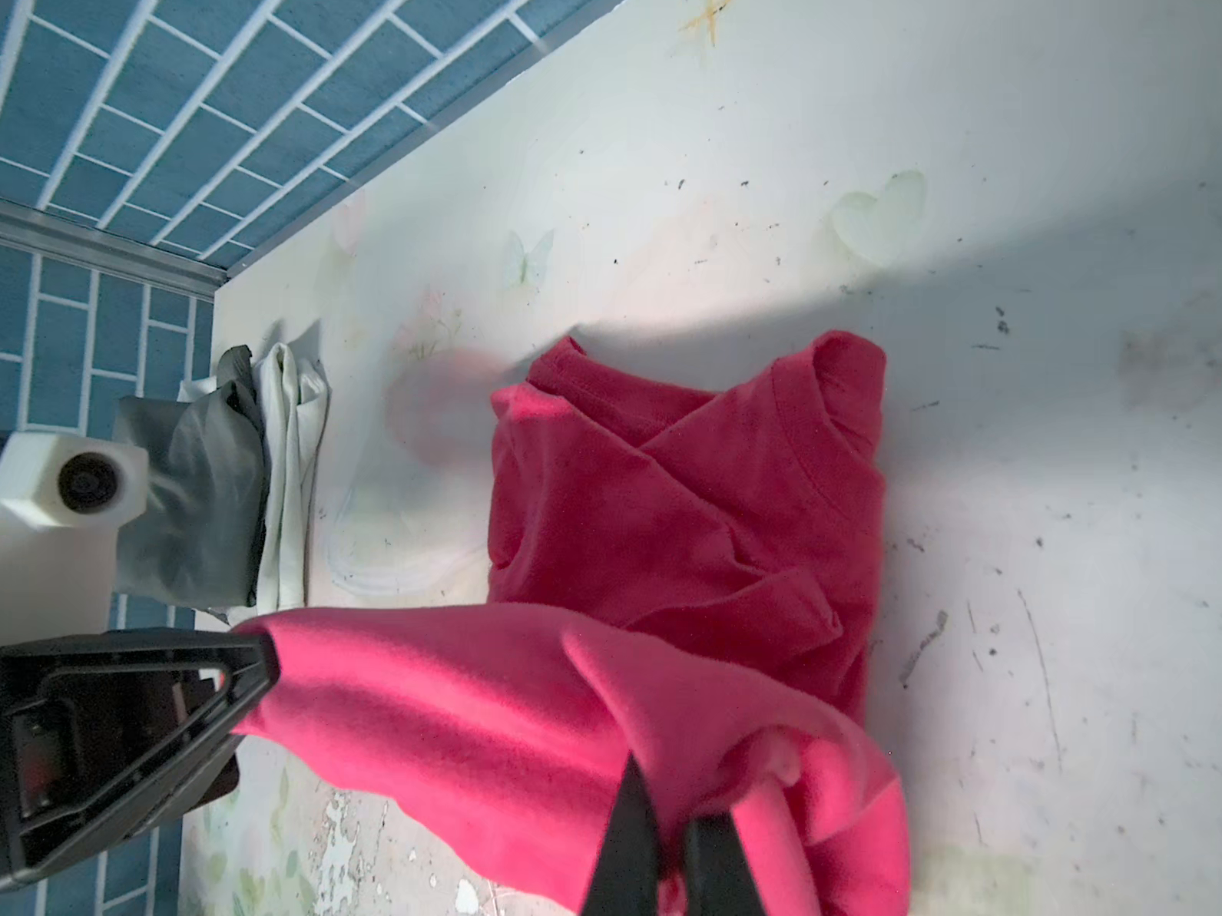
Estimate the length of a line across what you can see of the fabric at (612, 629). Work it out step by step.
True size ≈ 18.4 cm
Edges: (273, 637), (872, 623)
Size in the image = √((872 - 273)² + (637 - 623)²) = 599 px
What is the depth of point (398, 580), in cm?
35.3
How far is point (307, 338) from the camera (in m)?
0.452
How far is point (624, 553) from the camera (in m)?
0.210
